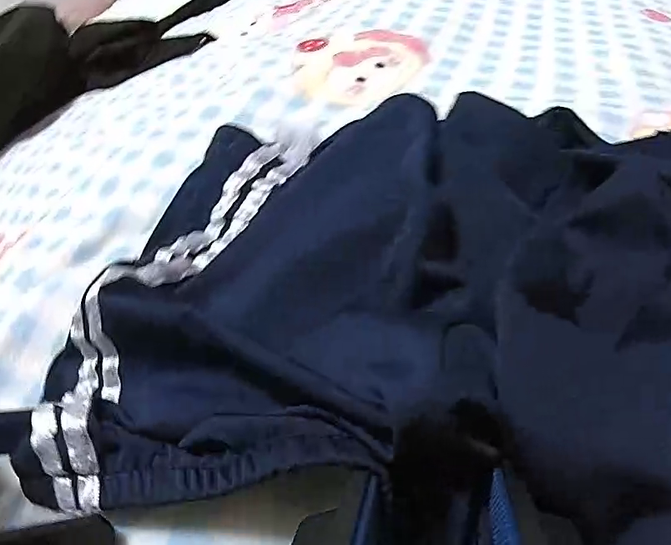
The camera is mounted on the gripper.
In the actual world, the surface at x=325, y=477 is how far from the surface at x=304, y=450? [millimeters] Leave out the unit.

22

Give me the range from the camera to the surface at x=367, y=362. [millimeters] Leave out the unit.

145

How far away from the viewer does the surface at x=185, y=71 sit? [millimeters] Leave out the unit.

527

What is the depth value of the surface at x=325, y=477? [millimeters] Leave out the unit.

148

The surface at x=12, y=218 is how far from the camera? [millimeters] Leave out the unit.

350

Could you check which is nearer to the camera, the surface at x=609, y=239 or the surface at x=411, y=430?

surface at x=411, y=430

